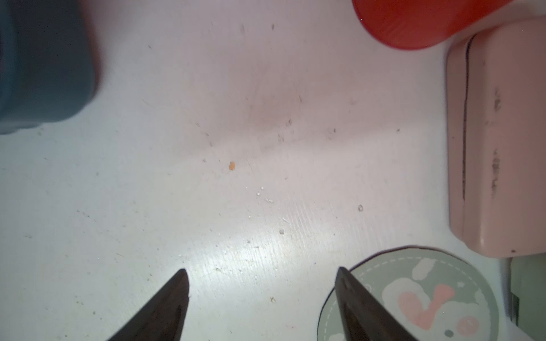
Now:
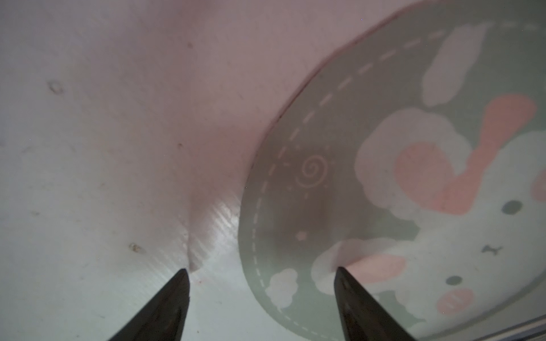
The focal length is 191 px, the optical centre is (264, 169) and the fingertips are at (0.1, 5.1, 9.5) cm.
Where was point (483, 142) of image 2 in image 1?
[435, 299]
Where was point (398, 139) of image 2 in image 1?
[401, 288]
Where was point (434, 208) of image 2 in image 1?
[413, 322]
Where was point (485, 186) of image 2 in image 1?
[437, 319]
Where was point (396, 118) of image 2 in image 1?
[401, 280]
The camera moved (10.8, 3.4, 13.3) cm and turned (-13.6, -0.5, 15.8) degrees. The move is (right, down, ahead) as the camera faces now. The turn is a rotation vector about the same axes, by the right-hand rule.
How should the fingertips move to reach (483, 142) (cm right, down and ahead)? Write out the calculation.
Match in image 1: (435, 299)
Lens distortion: small, but non-square pixels can throw off triangulation
Depth ≈ 8.1 cm
Right of the camera = (x − centre x) × depth ÷ focal length = (483 − 264) × 8.1 ÷ 191 = 9.3 cm
Down from the camera = (y − centre y) × depth ÷ focal length = (142 − 169) × 8.1 ÷ 191 = -1.1 cm
Offset = (right, down, depth) − fingertips = (9.3, -1.1, 8.1) − (0.1, 5.1, 9.5) = (9.2, -6.2, -1.4) cm
Between the fingers? no
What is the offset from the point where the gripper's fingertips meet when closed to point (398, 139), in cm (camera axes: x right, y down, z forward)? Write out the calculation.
Match in image 1: (401, 288)
Lens distortion: small, but non-square pixels can throw off triangulation
Depth ≈ 7.9 cm
Right of the camera = (x − centre x) × depth ÷ focal length = (398 − 264) × 7.9 ÷ 191 = 5.5 cm
Down from the camera = (y − centre y) × depth ÷ focal length = (139 − 169) × 7.9 ÷ 191 = -1.2 cm
Offset = (right, down, depth) − fingertips = (5.5, -1.2, 7.9) − (0.1, 5.1, 9.5) = (5.4, -6.3, -1.6) cm
Between the fingers? no
